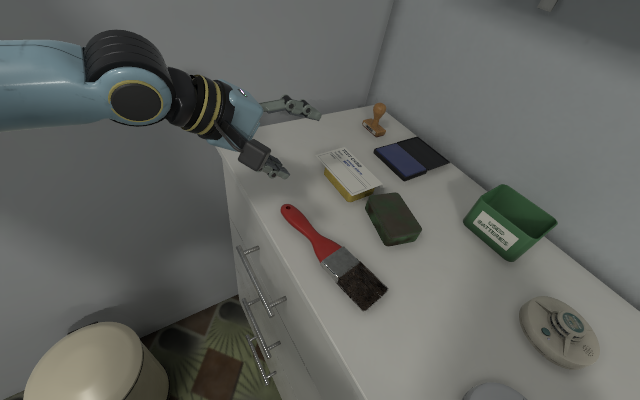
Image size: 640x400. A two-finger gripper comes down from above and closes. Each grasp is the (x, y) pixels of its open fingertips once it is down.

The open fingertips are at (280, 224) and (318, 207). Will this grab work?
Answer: No

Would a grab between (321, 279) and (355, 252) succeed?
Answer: Yes

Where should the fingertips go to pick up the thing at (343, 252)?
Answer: [[308, 261], [338, 240]]

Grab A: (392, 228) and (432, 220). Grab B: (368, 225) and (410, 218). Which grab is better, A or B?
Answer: B

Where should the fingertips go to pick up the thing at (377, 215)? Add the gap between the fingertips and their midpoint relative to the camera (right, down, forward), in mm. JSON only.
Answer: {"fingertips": [[371, 230], [421, 239]], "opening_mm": 88, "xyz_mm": [134, 61, 511]}

